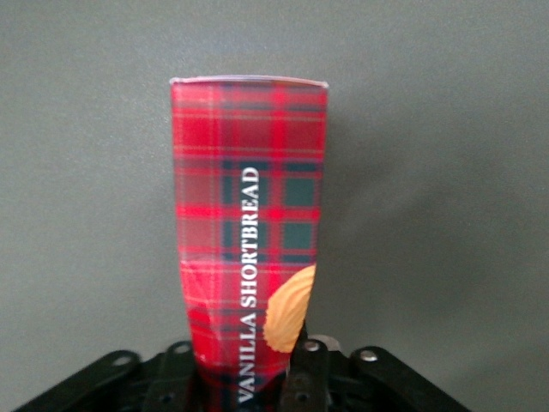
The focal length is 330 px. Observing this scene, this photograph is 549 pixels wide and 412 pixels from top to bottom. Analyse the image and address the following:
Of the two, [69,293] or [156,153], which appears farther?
[69,293]

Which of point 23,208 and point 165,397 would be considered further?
point 23,208

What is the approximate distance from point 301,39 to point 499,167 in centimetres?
12.6

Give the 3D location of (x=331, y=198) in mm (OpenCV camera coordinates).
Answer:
(31, -7, 187)

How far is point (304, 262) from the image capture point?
9.6cm

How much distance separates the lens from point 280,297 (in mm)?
98

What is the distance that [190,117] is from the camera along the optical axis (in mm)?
86

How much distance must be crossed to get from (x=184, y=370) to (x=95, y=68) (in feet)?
0.528

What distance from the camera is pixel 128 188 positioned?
0.626 ft

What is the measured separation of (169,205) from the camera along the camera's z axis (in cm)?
19.2

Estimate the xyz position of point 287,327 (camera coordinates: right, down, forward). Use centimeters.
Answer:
(0.3, 3.5, 10.1)

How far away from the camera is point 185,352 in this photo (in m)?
0.114

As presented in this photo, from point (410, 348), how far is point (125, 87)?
0.738 feet

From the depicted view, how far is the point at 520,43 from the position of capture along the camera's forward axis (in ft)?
0.545

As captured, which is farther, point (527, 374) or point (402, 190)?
point (527, 374)

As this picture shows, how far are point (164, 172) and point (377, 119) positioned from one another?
4.76 inches

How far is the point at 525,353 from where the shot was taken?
7.94 inches

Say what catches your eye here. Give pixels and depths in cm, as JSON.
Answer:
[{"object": "box", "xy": [249, 232], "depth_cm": 9.3}]
